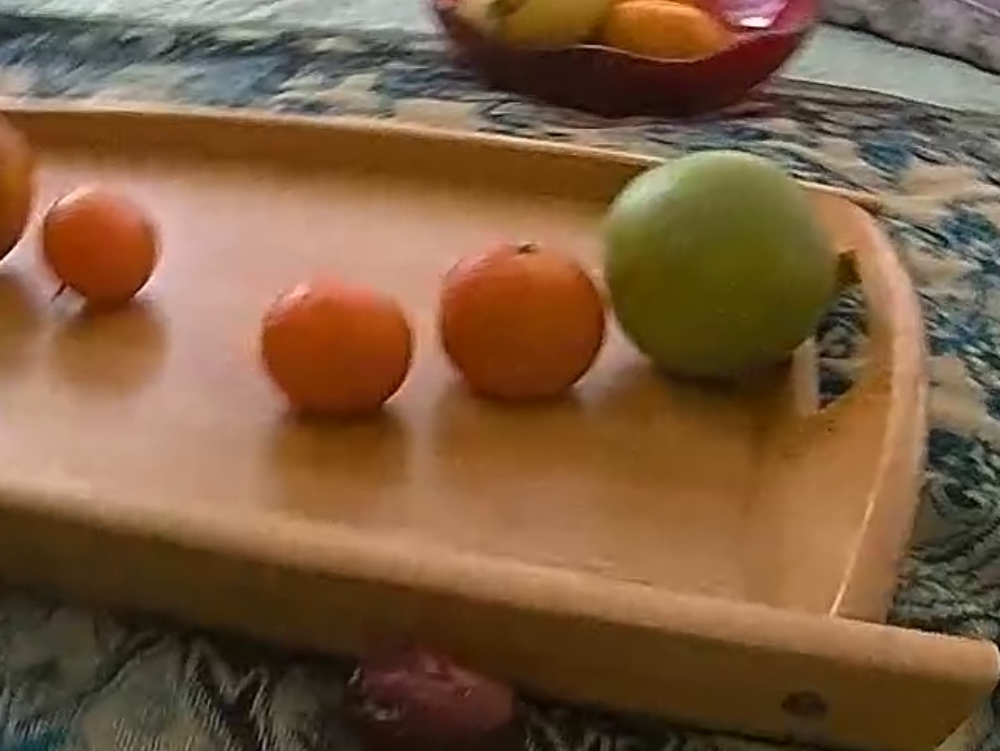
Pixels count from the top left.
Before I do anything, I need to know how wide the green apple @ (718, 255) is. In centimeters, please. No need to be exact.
6 centimeters
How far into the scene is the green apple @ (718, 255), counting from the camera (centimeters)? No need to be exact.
27 centimeters
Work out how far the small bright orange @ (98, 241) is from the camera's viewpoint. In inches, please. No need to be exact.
12 inches
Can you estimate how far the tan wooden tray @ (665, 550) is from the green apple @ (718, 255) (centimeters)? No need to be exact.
8 centimeters
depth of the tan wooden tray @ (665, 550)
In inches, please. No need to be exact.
9 inches
